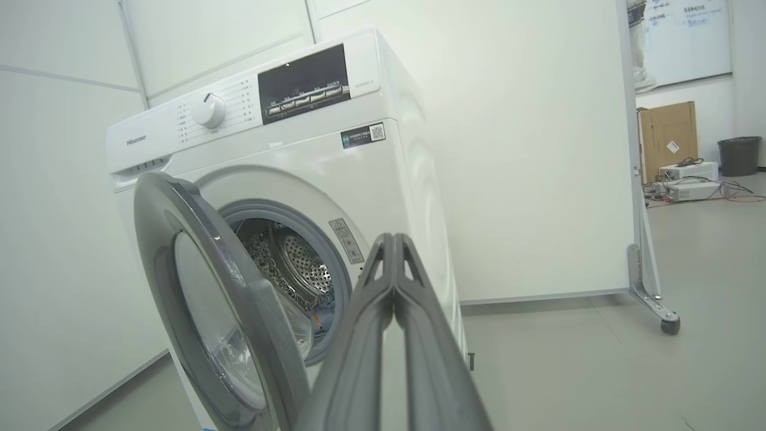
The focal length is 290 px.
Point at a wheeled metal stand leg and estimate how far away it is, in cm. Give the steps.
Position in the image: (671, 321)
Endpoints: (628, 259), (671, 334)
Apparent size = √((671 - 628)² + (334 - 259)²) = 86 px
Physical size ≈ 24.6 cm
Depth = focal length × physical size / apparent size = 290 × 24.6 / 86 = 83.0 cm
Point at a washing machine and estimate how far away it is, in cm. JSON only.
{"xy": [270, 169], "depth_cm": 44.7}
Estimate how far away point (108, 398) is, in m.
1.08
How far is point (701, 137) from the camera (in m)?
2.41
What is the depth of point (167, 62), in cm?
106.2
